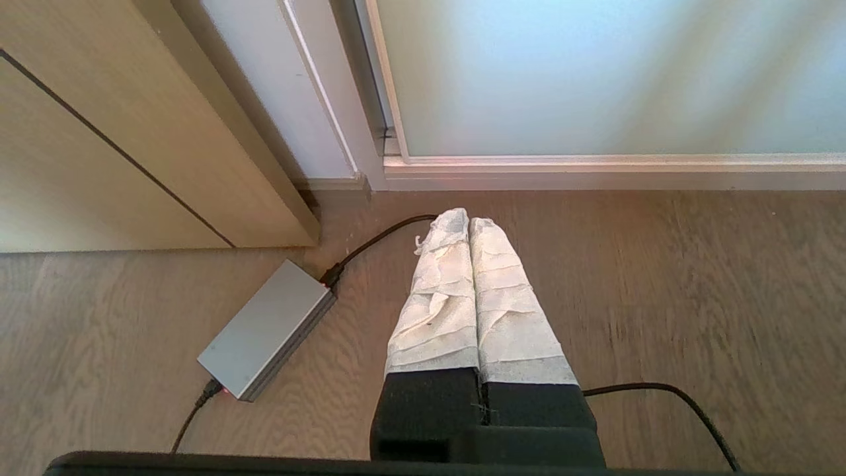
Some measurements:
**Estimate the grey power adapter @ column 245, row 356's real width, not how big it looks in the image. (in cm)**
about 10.6 cm

